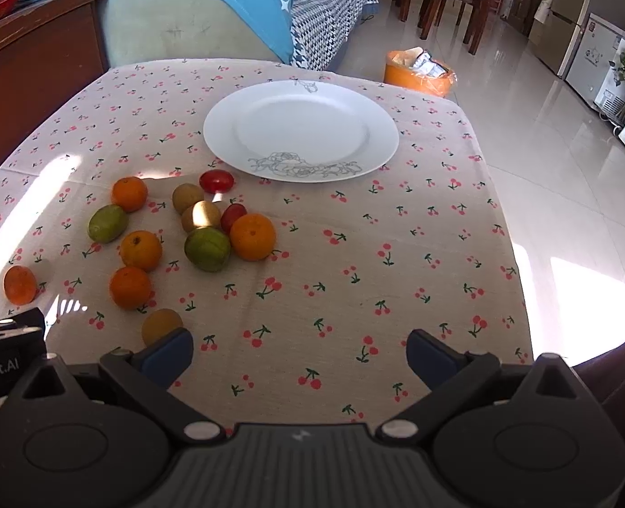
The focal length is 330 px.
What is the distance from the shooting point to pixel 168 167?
0.30m

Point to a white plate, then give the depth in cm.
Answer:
[301,130], 34.4 cm

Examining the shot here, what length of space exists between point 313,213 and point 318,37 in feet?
2.06

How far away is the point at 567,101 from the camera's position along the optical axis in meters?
1.68

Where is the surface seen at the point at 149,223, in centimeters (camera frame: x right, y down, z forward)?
(-13.4, -2.5, 25.4)

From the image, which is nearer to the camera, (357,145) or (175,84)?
(357,145)

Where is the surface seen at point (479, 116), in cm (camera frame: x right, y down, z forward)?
(67.6, -55.2, 115.7)

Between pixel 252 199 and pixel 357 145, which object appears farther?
pixel 357 145

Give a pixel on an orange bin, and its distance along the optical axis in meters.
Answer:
(420, 74), 0.723 meters

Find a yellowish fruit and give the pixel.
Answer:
(161, 326)

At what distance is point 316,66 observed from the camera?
0.74 meters

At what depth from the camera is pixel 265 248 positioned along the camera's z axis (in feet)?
0.76

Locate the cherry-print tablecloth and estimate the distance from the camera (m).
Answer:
(395, 229), 0.274 m

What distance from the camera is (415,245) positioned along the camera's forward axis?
266 millimetres

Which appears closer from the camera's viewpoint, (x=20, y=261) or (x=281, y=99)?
(x=20, y=261)

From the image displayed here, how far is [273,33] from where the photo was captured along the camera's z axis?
407 mm

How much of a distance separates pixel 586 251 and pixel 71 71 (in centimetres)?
133.5

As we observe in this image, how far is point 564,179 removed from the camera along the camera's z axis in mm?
1013

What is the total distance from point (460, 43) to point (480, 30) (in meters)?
0.30

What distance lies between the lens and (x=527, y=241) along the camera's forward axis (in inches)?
30.33

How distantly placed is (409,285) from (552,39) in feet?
11.10
